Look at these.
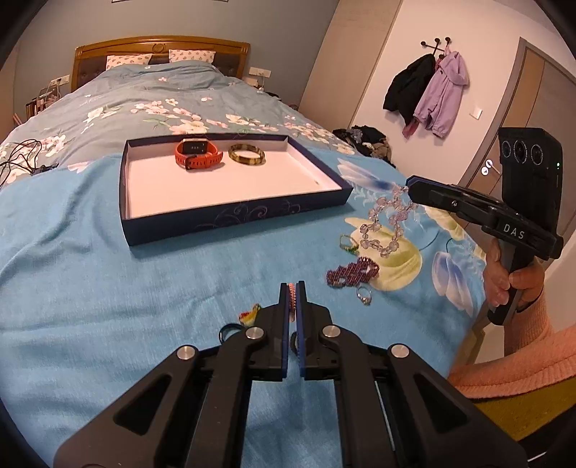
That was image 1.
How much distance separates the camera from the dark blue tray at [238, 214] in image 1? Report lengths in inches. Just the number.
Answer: 8.7
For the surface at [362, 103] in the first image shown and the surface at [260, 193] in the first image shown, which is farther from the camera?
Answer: surface at [362, 103] in the first image shown
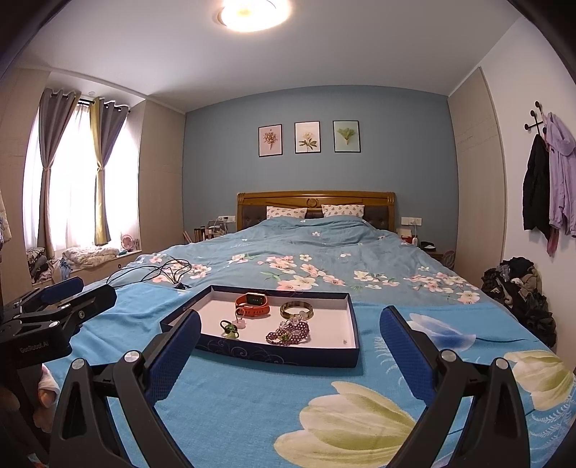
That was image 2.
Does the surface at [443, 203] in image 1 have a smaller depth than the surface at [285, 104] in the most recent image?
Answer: Yes
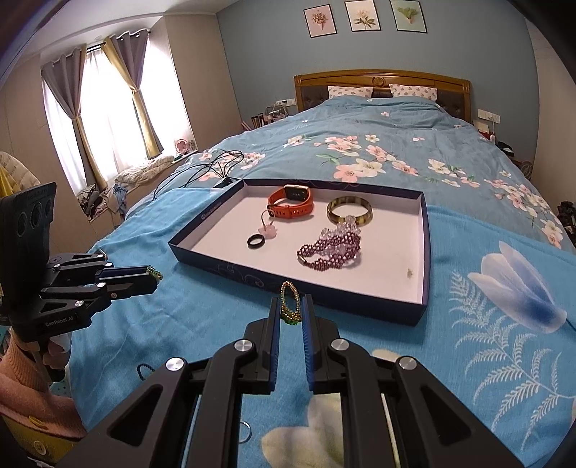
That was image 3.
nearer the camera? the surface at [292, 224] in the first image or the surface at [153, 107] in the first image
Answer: surface at [292, 224] in the first image
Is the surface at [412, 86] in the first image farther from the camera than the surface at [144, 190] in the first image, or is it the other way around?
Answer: surface at [412, 86] in the first image
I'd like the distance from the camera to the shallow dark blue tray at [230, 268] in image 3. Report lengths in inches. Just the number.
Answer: 8.7
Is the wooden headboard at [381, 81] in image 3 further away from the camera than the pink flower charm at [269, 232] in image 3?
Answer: Yes
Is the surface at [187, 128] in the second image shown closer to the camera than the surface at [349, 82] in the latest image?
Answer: No
